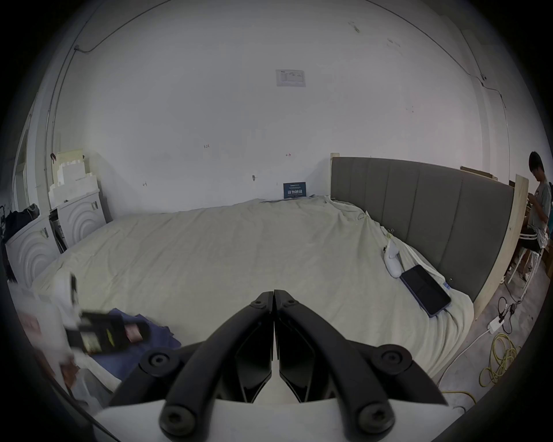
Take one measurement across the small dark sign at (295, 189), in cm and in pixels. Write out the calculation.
True size ≈ 17.4 cm
Endpoints: (283, 191), (305, 189)
Size in the image = sqrt((305 - 283)^2 + (191 - 189)^2) = 22 px
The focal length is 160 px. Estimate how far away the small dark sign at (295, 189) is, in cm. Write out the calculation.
Depth = focal length * true size / size in the image = 160 * 17.4 / 22 = 126.5 cm
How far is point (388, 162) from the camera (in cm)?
52.5
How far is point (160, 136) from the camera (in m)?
0.983
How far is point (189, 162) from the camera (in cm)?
109.7
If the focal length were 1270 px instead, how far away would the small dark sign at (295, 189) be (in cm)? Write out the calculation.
Depth = focal length * true size / size in the image = 1270 * 17.4 / 22 = 1004.5 cm
